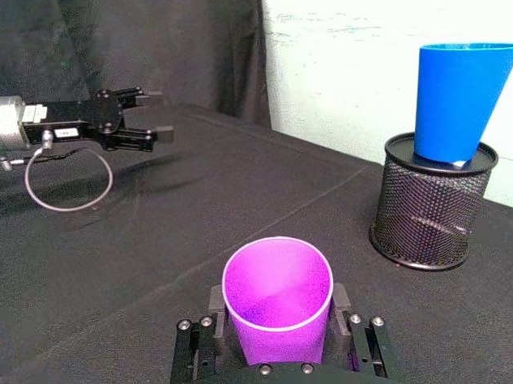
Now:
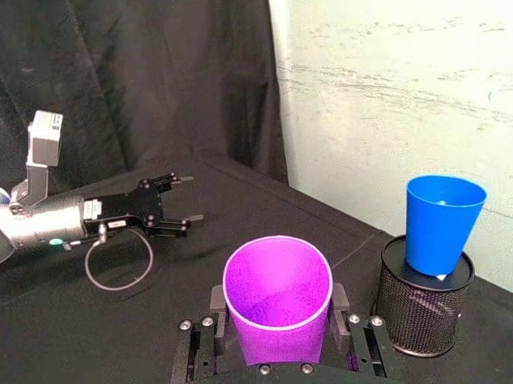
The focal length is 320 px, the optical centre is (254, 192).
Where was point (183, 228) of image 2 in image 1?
[148, 137]
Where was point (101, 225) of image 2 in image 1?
[46, 131]
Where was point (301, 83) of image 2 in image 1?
[286, 35]
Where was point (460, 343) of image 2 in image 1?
[473, 257]
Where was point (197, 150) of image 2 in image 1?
[174, 103]
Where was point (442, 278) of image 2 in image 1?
[458, 165]
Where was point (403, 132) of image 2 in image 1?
[396, 76]
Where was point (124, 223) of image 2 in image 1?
[75, 132]
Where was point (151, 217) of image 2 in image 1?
[108, 124]
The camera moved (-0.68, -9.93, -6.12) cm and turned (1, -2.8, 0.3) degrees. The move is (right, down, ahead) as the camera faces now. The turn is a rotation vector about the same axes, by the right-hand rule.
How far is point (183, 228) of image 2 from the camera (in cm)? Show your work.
In image 1: (148, 137)
Lens distortion: small
Without the rotation = (148, 137) rotated by (-1, 2.8, -0.3) degrees = (165, 144)
Shift in y = 144 - 228 = -84 px
Pixels from centre = 144 - 192 = -48 px
Depth = (focal length * move down - pixels from centre * move ahead) / shift = (320 * (-9.93) - (-48) * (-6.12)) / (-84) = (-3177.6 - 293.76) / (-84) = -3471.36 / (-84) = 41.3 cm
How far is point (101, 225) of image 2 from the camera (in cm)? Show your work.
In image 1: (46, 131)
Lens distortion: small
Without the rotation = (46, 131) rotated by (-1, 2.8, -0.3) degrees = (68, 139)
Shift in y = 139 - 225 = -86 px
Pixels from centre = 139 - 192 = -53 px
Depth = (focal length * move down - pixels from centre * move ahead) / shift = (320 * (-9.93) - (-53) * (-6.12)) / (-86) = (-3177.6 - 324.36) / (-86) = -3501.96 / (-86) = 40.7 cm
